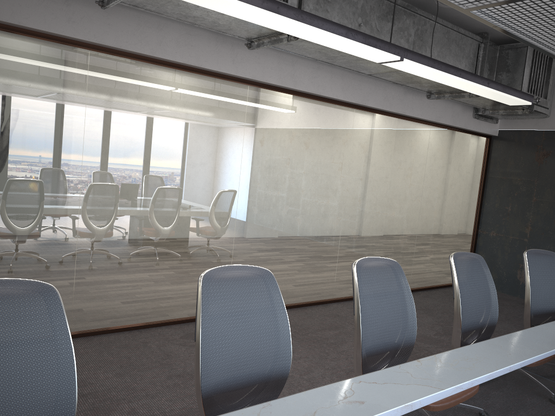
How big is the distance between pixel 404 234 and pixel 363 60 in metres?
3.01

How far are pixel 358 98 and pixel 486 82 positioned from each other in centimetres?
177

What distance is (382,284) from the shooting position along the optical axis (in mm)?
2683

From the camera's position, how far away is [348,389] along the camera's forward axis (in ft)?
6.53

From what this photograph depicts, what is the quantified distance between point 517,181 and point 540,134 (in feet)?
2.51

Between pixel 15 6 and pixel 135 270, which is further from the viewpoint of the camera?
pixel 135 270

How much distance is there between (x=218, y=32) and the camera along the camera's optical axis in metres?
4.40

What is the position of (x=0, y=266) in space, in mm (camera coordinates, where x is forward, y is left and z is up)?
(3679, 2122, -446)

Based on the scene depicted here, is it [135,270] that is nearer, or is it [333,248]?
[135,270]

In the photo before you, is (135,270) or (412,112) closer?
(135,270)

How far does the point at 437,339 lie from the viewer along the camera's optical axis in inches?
197

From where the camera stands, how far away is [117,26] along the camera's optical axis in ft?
12.6

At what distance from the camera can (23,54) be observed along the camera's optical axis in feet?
11.7

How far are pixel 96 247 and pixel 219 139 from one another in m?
1.53

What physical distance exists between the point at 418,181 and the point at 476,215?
1709mm

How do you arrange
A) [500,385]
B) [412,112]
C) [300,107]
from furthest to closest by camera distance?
[412,112] > [300,107] > [500,385]

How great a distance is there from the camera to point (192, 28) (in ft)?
13.9

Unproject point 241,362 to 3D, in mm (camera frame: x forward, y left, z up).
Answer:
(2050, 154, -658)

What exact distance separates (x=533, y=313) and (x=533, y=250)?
20.3 inches

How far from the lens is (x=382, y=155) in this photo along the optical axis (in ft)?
20.4

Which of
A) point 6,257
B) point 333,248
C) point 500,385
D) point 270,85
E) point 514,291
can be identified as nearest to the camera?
point 500,385

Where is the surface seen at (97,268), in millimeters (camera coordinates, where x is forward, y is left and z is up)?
(4139, 1547, -520)

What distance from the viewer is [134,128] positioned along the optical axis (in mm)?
4171
